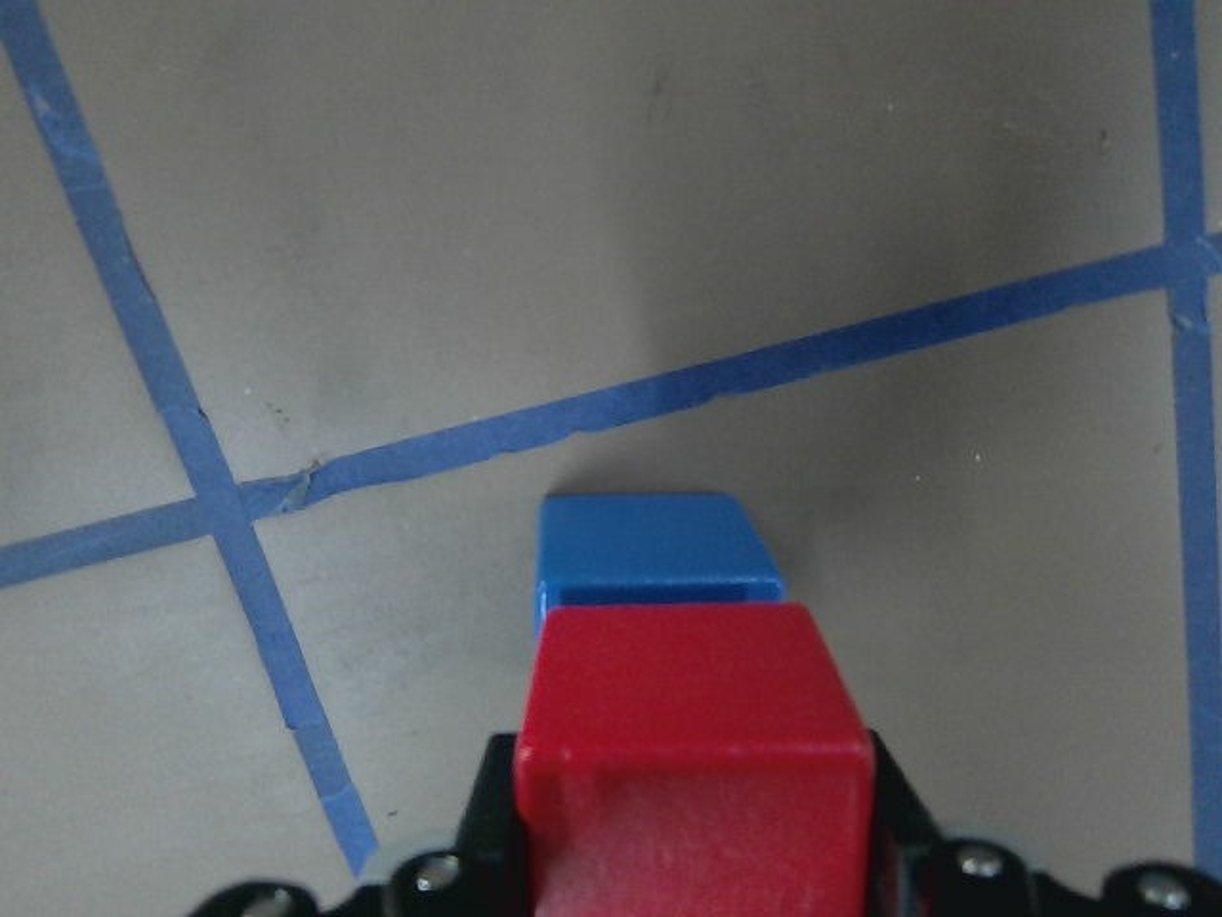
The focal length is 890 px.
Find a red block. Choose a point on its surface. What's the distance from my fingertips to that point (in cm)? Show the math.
Where the fingertips would meet: pixel (680, 778), depth ≈ 16.0 cm
Red block: pixel (694, 774), depth ≈ 12.3 cm
Ahead = object depth − fingertip depth = 12.3 − 16.0 = -3.7 cm
Right of the fingertips ≈ -0.1 cm
Down from the fingertips ≈ -1.4 cm
Distance = √(ahead² + right² + down²) = √((-3.7)² + (-0.1)² + (-1.4)²) = 4.0 cm
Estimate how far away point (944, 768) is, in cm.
24.8
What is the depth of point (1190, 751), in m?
0.25
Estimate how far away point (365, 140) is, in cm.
19.0
